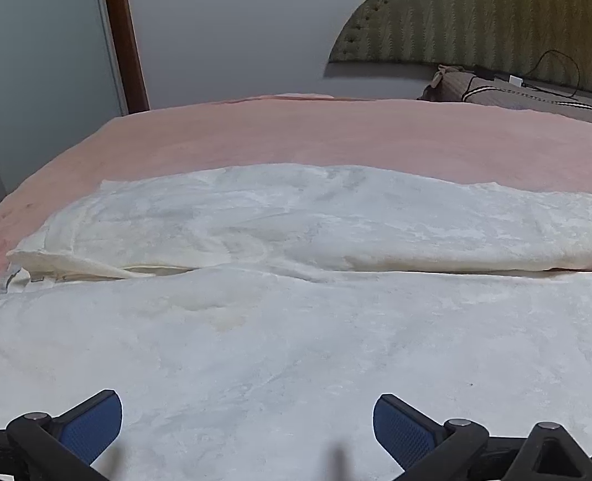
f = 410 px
For the spot at pixel [512, 330] and the spot at pixel [264, 53], which is farther from the camera?
Answer:
The spot at pixel [264, 53]
Depth to the spot at pixel [382, 217], please.
Answer:
About 32.5 cm
What is the range offset of the spot at pixel [21, 283] behind the spot at pixel [178, 308]?
Answer:
About 4.3 cm
Which of the spot at pixel [489, 299] and the spot at pixel [438, 372] is the camera farther from?
Answer:
The spot at pixel [489, 299]
What's the straight distance from the spot at pixel [438, 372] over to the spot at pixel [264, 53]?
Answer:
About 141.6 cm
Estimate how far the spot at pixel [178, 308] lies from the spot at pixel [489, 299] in the physical scene.
Answer:
About 19.6 cm
Measure the straight-line distance from the spot at pixel [382, 217] to the spot at pixel [21, 283].
Answer:
About 30.0 cm
